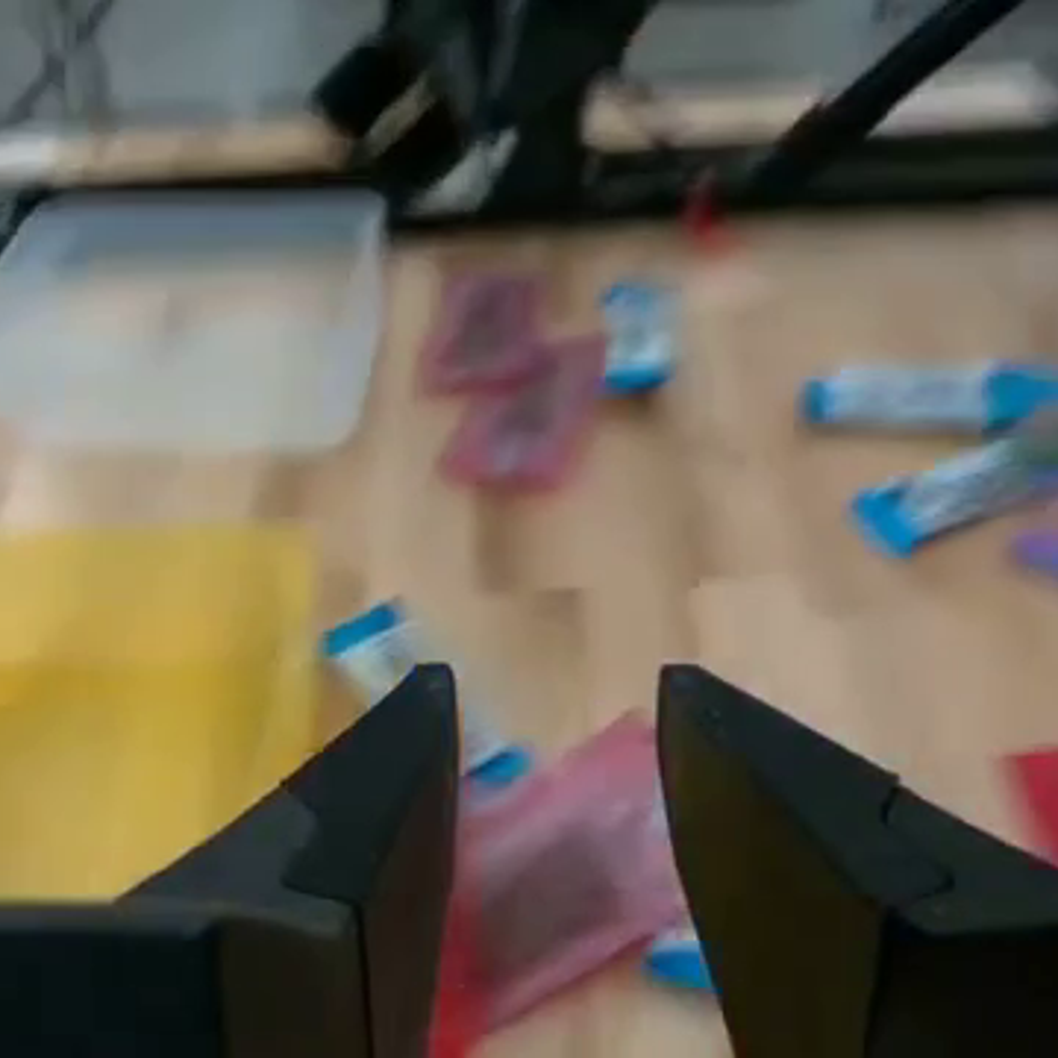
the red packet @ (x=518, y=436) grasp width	46 mm.
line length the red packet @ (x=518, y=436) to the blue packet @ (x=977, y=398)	210 mm.
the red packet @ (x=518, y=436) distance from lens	444 mm.
